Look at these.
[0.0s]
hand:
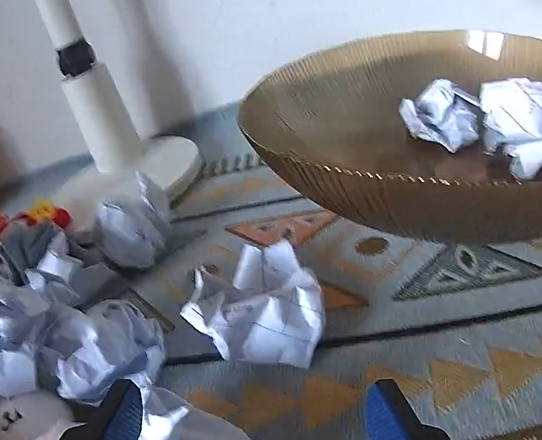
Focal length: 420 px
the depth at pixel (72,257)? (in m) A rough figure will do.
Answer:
0.22 meters.
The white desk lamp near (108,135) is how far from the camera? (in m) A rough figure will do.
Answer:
0.36 meters.
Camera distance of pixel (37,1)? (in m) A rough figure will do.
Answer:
0.30 meters.
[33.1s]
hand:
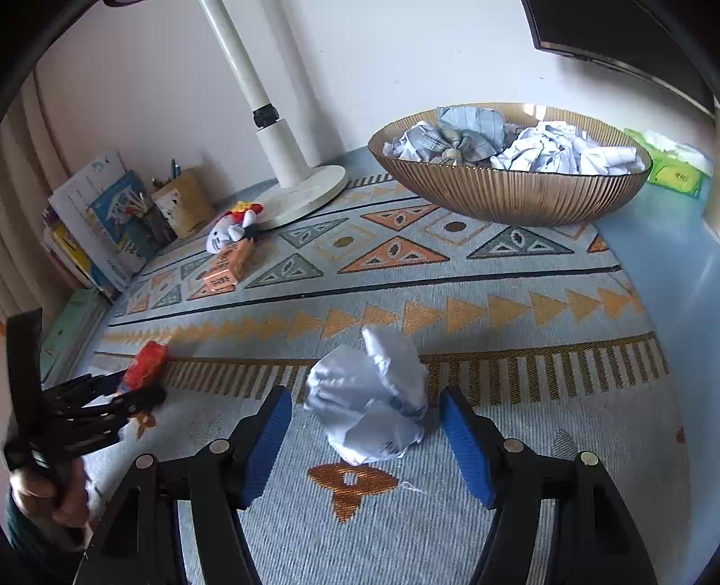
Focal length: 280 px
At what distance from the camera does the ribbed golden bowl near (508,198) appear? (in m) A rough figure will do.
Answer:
0.13 meters.
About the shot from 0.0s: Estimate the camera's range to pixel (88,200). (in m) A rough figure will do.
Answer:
0.35 meters.
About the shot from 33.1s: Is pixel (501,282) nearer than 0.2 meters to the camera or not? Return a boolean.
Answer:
True
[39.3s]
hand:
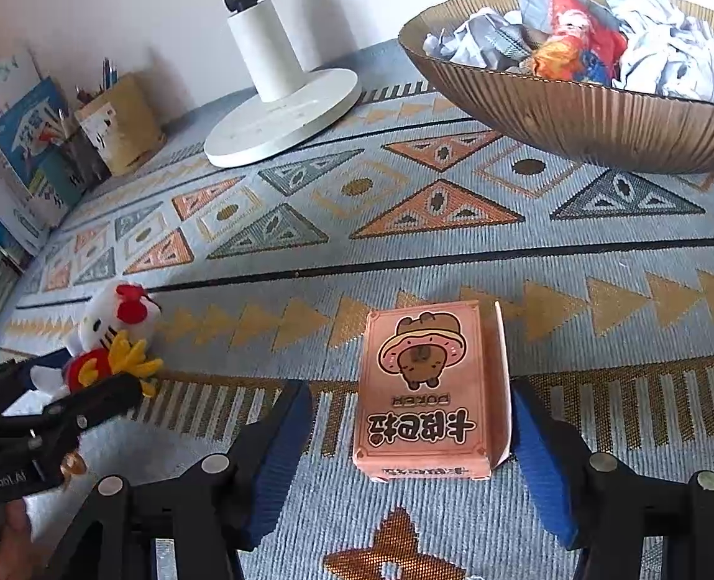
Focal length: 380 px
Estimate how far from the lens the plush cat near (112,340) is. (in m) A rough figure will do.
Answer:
0.17 meters.
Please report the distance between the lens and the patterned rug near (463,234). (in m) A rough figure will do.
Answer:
0.17 meters.
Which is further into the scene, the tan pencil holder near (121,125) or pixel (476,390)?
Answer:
The tan pencil holder near (121,125).
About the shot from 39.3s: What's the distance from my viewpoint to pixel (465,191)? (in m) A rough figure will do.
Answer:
0.19 meters.
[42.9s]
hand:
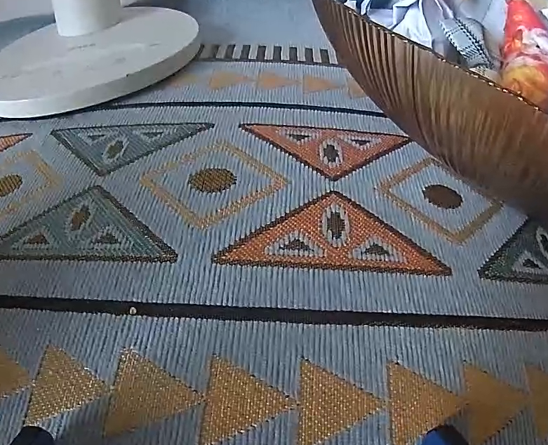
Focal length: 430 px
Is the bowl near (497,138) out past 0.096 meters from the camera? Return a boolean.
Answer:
True
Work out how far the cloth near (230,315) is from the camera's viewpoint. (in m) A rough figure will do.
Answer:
0.13 meters.
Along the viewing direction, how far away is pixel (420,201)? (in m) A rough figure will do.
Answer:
0.18 meters.
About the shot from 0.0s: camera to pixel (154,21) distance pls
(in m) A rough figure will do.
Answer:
0.38 meters.
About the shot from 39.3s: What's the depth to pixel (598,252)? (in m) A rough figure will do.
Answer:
0.14 meters.
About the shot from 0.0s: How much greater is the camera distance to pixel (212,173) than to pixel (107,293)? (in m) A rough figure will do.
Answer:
0.10 meters.
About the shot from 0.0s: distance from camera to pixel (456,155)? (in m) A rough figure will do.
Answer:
0.28 meters.
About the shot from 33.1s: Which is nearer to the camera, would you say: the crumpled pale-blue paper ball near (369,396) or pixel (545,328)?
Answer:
The crumpled pale-blue paper ball near (369,396).
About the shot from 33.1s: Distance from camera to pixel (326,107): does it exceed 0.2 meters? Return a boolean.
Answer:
True
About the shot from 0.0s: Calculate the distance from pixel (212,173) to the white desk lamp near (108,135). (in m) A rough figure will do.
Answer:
0.11 meters.
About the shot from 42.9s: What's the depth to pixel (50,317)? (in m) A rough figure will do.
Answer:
0.13 meters.
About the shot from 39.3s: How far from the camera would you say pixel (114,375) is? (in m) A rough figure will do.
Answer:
0.16 meters.
